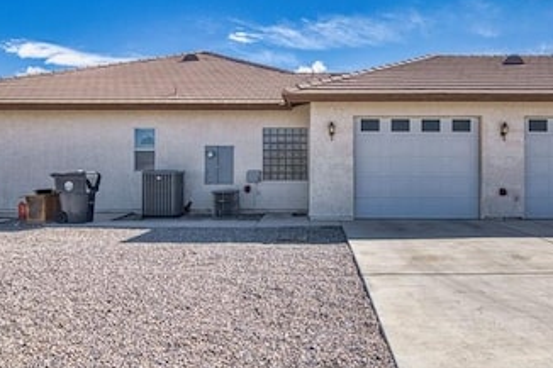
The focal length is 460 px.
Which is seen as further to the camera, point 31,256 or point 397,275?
point 31,256

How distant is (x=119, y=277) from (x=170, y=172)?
589cm

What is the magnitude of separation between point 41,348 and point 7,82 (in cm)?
1229

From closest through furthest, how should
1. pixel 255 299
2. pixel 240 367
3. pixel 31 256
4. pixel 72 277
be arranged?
1. pixel 240 367
2. pixel 255 299
3. pixel 72 277
4. pixel 31 256

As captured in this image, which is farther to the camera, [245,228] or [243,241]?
[245,228]

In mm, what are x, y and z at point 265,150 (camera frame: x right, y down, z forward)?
(-210, -926, 12413)

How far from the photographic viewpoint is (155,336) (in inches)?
164

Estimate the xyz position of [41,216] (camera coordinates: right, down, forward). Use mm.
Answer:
(-5321, 707, 11739)

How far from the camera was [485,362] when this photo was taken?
3.29 metres

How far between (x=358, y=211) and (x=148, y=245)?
15.9ft

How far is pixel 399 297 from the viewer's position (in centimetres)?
492

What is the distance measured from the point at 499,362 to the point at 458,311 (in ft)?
3.78

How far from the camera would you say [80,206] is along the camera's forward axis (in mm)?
11676

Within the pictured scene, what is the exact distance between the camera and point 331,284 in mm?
5541

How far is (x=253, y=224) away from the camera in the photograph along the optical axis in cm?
1053

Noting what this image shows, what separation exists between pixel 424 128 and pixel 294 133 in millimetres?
3466

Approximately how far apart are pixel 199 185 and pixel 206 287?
7230 mm

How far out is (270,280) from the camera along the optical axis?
5802 millimetres

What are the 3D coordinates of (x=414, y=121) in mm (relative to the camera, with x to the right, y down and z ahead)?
(3352, -1520, 10686)

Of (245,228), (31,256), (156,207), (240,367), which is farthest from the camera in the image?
(156,207)

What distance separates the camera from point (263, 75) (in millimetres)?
14717

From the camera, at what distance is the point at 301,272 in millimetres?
6179

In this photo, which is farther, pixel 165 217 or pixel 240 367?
pixel 165 217
